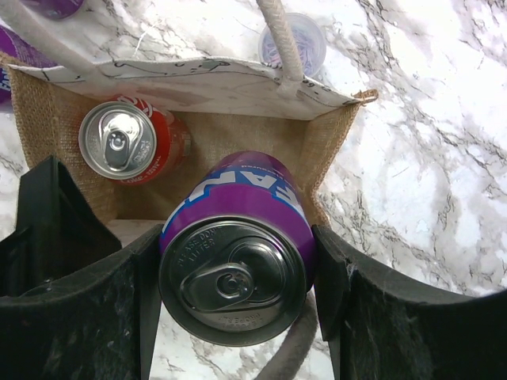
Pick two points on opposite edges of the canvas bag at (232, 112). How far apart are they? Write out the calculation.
Physical span ≈ 19.8 cm
Opposite edges: (14, 112), (356, 112)
Span in pixels = 356 − 14 = 342 px
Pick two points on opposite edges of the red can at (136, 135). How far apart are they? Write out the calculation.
Physical span ≈ 5.9 cm
Opposite edges: (115, 180), (151, 105)
Span in pixels = √((151 − 115)² + (180 − 105)²) = 83 px
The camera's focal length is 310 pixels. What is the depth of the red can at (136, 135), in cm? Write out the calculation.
Distance = focal length × physical span / span in pixels = 310 × 5.9 / 83 = 22.0 cm
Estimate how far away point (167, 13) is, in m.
0.311
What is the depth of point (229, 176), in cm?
13.9
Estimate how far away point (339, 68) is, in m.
0.324
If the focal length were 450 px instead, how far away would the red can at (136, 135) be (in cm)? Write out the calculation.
Distance = focal length × physical span / span in pixels = 450 × 5.9 / 83 = 32.0 cm
